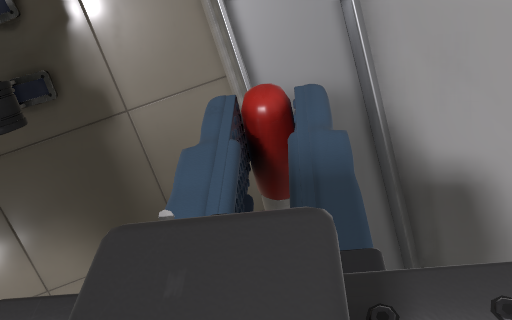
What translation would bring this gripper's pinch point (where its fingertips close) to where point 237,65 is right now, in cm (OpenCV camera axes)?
(-1.4, -3.2, 5.3)

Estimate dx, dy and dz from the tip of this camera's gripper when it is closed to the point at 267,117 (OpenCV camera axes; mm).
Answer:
(-2, 0, -18)

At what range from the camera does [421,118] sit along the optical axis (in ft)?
0.613

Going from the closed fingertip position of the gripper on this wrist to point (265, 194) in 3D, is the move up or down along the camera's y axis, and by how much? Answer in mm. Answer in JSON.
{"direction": "down", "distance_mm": 26}

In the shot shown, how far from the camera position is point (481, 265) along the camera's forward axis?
0.230 feet

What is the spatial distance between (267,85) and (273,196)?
0.142 ft

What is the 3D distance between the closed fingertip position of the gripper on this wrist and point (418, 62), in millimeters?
65

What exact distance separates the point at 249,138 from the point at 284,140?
0.039 ft

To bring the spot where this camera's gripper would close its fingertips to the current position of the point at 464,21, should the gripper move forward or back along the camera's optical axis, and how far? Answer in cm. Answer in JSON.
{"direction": "back", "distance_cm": 2.1}

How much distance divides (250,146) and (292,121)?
0.017 m

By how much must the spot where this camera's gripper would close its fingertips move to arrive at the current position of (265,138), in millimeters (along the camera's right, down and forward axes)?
(-2, 6, -13)

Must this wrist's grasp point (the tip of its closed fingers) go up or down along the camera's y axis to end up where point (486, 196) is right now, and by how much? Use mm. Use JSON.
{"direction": "down", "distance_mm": 26}

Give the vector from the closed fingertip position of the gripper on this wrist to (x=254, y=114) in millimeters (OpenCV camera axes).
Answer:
(-6, -1, -18)

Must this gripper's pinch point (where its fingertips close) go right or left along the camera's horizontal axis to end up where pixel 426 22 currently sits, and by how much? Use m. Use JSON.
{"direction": "right", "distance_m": 0.056}

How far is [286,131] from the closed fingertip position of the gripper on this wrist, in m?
0.014

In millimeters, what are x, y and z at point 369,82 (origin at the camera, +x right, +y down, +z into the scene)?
(56, -38, 218)

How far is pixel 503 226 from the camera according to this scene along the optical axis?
156mm

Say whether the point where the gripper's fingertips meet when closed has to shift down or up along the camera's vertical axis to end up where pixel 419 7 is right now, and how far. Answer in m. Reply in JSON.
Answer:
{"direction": "up", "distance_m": 0.042}

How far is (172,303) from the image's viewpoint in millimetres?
48

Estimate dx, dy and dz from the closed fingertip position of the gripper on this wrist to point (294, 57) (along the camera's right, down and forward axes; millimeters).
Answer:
(14, -38, 62)
